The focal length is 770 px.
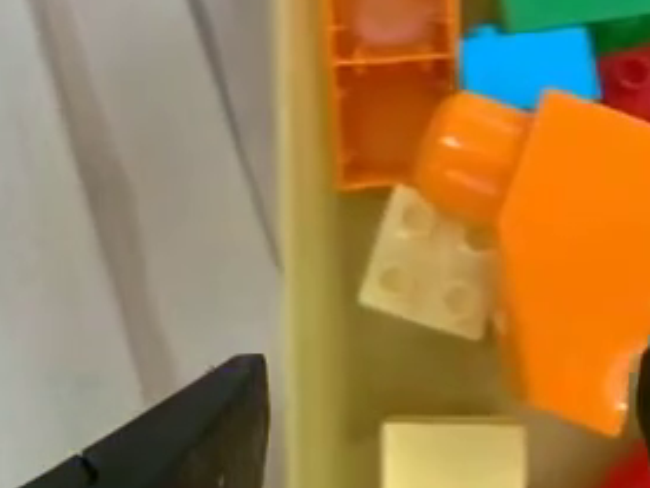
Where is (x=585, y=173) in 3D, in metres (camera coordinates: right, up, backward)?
(0.052, 0.014, -0.150)

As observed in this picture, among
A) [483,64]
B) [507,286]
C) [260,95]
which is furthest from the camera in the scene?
[260,95]

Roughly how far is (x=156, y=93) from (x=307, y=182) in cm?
5.0

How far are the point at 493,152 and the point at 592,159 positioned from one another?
0.020 m

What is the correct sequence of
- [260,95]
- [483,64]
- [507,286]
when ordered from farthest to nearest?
[260,95] > [483,64] > [507,286]

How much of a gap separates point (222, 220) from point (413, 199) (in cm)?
5.7

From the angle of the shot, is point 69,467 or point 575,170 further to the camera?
point 575,170

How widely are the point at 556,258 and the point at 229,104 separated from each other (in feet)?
0.364

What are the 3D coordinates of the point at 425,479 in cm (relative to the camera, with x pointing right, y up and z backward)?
(2.2, -5.2, -16.6)

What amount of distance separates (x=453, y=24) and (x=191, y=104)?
0.264 ft

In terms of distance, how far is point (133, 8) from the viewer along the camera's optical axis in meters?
0.229

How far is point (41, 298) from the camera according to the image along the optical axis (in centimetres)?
21.6

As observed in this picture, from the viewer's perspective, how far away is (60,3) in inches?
9.10

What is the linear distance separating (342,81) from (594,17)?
0.063 metres

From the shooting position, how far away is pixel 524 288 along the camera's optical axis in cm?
14.8

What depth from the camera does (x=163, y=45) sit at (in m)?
0.226

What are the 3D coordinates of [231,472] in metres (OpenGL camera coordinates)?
(-0.010, -0.026, -0.089)

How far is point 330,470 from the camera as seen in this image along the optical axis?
0.659 ft

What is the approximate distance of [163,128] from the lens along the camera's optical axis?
22.2 centimetres

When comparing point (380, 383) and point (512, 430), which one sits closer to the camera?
point (512, 430)

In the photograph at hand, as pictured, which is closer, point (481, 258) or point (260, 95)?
point (481, 258)

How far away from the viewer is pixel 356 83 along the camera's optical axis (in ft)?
0.618

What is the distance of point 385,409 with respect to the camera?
0.664 feet
